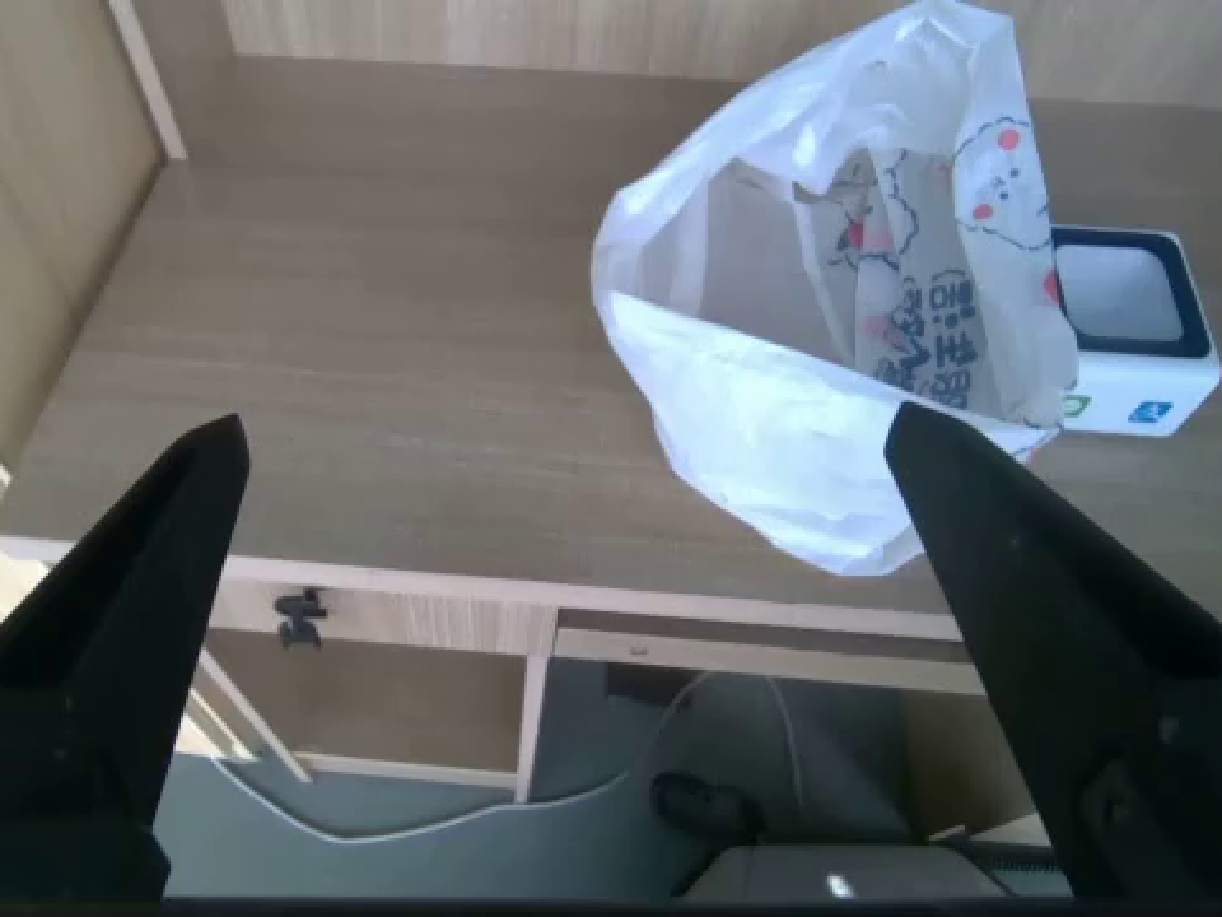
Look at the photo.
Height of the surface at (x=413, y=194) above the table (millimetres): 0
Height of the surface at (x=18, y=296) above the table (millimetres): 35
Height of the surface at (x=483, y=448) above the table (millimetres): 0
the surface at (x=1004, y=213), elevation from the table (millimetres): 86
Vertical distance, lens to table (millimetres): 401
